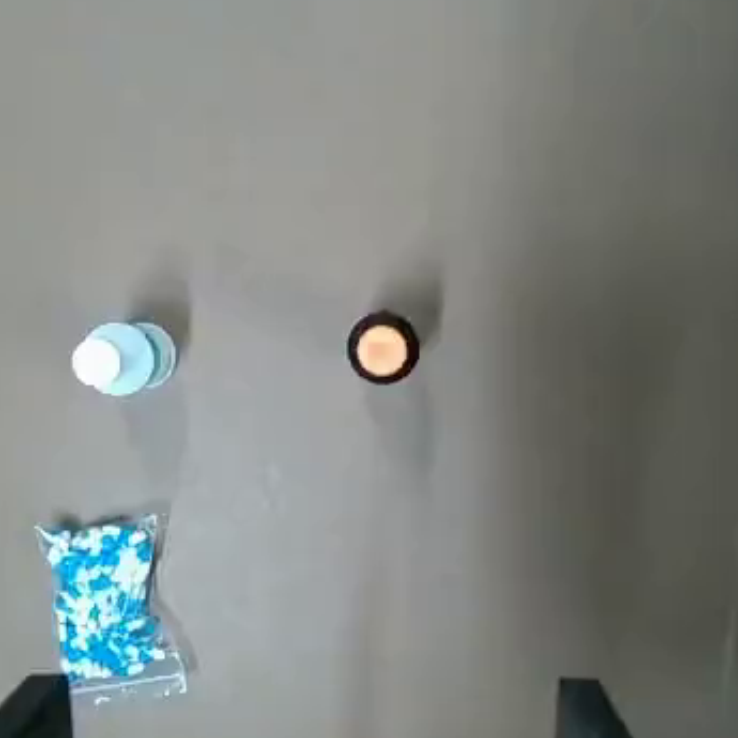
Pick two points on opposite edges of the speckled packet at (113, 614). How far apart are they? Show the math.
Actual size ≈ 13.1 cm
Endpoints: (99, 525), (127, 694)
Size in the image = √((127 - 99)² + (694 - 525)²) = 171 px
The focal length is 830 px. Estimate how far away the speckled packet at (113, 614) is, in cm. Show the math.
Distance = focal length · actual size / size in the image = 830 · 13.1 / 171 = 63.6 cm
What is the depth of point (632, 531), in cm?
58.4
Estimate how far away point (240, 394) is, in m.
0.588
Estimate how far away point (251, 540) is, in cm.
59.9
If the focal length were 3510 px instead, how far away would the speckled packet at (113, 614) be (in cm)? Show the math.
Distance = focal length · actual size / size in the image = 3510 · 13.1 / 171 = 268.9 cm
